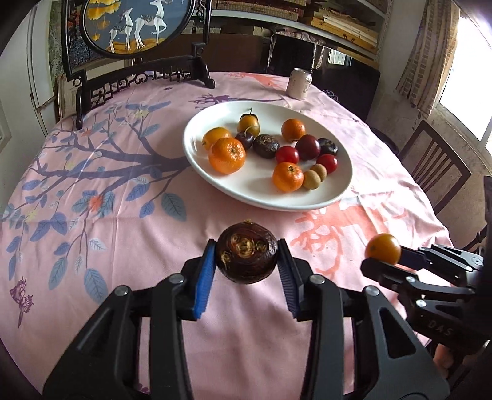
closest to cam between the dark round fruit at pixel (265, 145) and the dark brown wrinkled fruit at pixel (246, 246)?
The dark brown wrinkled fruit.
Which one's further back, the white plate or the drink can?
I'd go with the drink can.
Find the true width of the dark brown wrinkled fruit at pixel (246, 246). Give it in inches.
1.4 in
